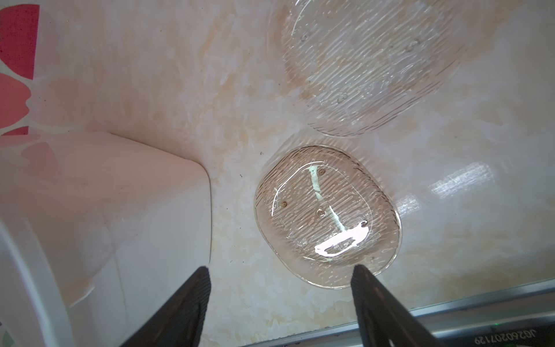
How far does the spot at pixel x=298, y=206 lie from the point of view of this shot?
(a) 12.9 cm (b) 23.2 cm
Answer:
b
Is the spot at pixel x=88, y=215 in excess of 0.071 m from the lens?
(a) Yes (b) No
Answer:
a
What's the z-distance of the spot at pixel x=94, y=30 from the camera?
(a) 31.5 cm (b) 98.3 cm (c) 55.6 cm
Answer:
a
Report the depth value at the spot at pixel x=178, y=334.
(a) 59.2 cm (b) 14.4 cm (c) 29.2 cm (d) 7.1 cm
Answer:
d
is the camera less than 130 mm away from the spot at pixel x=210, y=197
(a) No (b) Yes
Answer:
a
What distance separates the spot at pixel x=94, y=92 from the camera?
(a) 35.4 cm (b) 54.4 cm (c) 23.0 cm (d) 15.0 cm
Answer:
a
